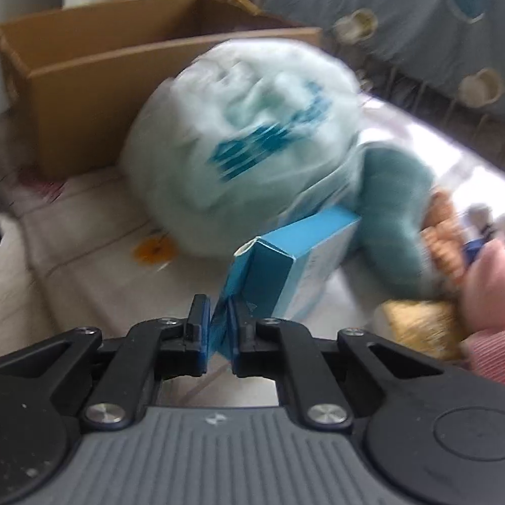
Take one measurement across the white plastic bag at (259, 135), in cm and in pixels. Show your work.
Real size ≈ 22.6 cm
Opposite edges: (130, 186), (358, 98)
Size in pixels = √((358 − 130)² + (186 − 98)²) = 244 px
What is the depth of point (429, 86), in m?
1.33
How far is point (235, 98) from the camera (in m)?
0.27
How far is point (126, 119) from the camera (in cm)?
37.1
